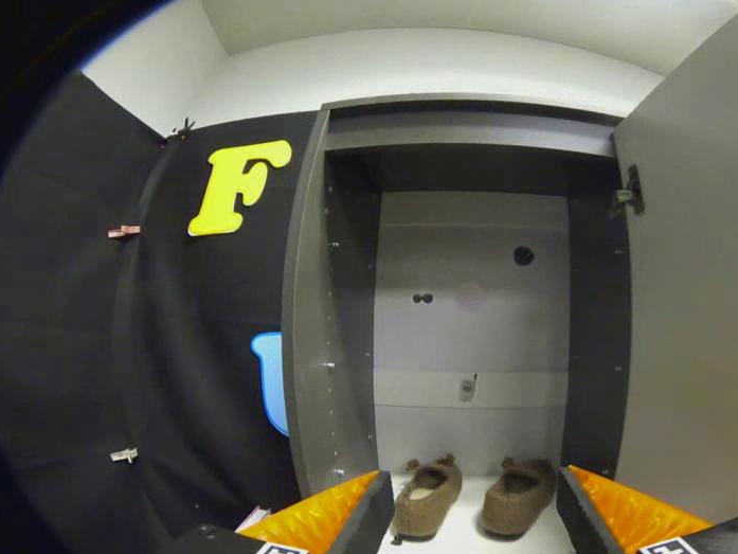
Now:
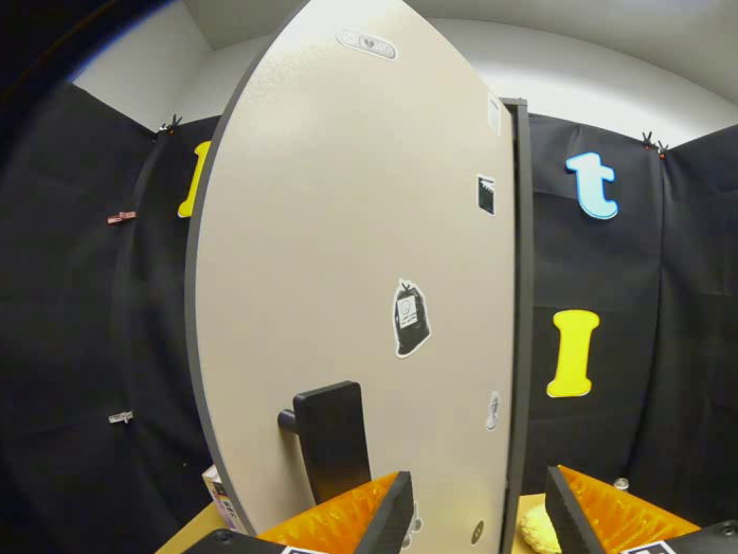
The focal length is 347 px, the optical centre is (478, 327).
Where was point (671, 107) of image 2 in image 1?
hidden
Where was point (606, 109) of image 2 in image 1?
hidden
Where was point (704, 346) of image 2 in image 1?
out of view
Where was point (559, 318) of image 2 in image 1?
hidden
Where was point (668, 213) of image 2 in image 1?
hidden
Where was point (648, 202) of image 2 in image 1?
hidden
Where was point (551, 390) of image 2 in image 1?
hidden
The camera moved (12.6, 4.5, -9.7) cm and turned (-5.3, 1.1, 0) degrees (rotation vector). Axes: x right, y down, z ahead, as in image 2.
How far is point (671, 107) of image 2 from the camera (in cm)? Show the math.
In image 1: hidden, so can't triangulate
Depth by eye ≈ 100.3 cm
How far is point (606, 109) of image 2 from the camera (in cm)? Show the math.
In image 1: hidden, so can't triangulate
Depth by eye ≈ 95.7 cm
